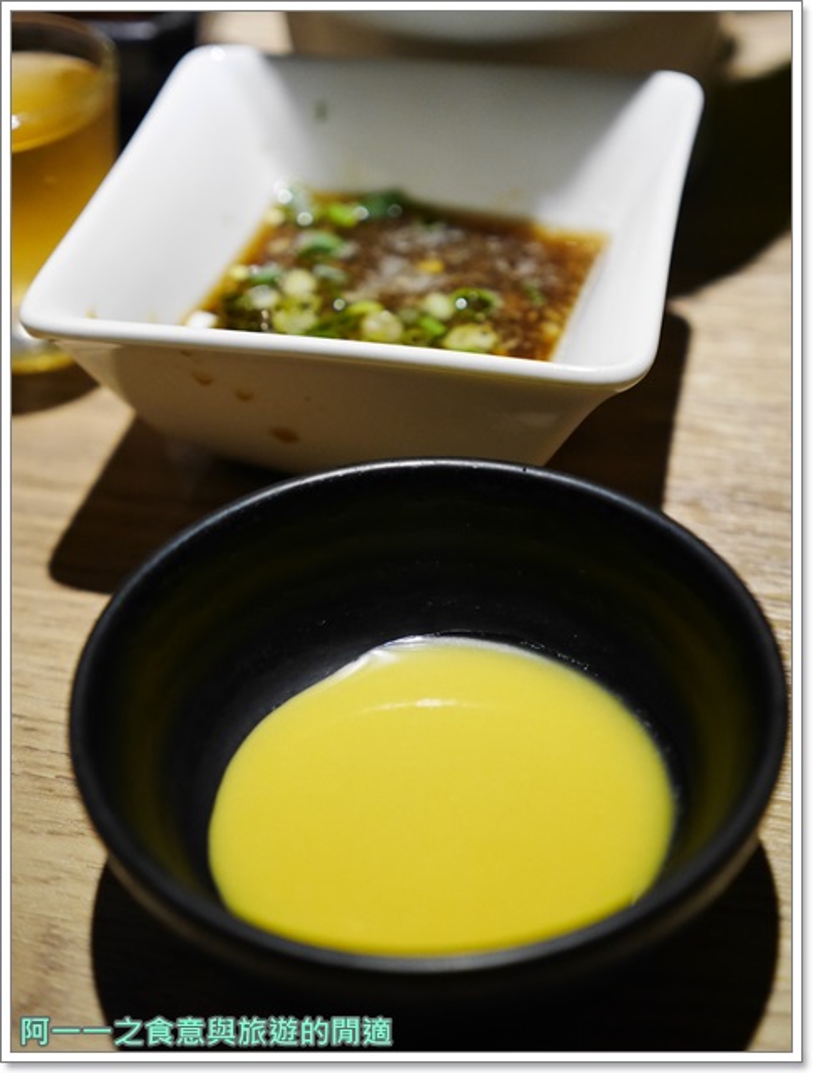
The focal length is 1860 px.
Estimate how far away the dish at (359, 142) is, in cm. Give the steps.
Edges: (34, 278), (663, 317)
Real span ≈ 15.0 cm
Apparent span = √((663 - 34)² + (317 - 278)²) = 630 px
Distance from the camera = focal length × real span / apparent span = 1860 × 15.0 / 630 = 44.3 cm
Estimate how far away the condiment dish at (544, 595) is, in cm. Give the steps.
Edges: (67, 734), (789, 734)
Real span ≈ 13.2 cm
Apparent span = 789 - 67 = 722 px
Distance from the camera = focal length × real span / apparent span = 1860 × 13.2 / 722 = 34.0 cm
